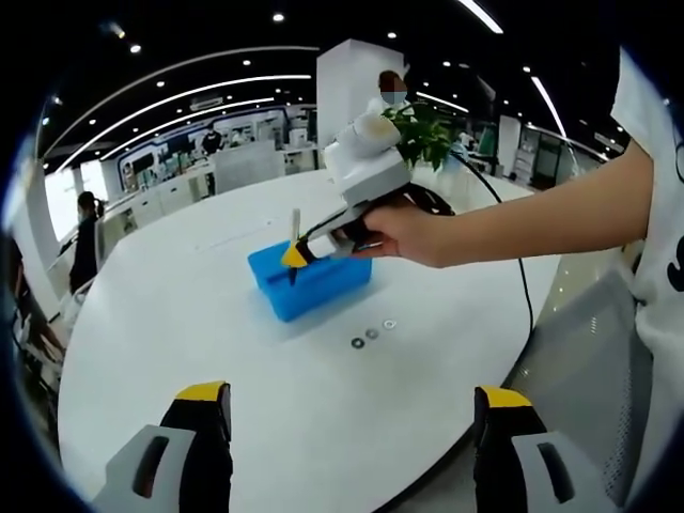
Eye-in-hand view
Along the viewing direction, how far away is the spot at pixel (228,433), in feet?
0.2ft

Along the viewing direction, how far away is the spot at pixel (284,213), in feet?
2.0ft

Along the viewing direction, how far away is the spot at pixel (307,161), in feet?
11.9ft

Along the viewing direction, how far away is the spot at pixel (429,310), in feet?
1.0ft

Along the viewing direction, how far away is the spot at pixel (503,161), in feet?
13.8ft

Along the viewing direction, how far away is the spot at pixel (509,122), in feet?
11.8ft

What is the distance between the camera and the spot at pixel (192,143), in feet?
11.1ft

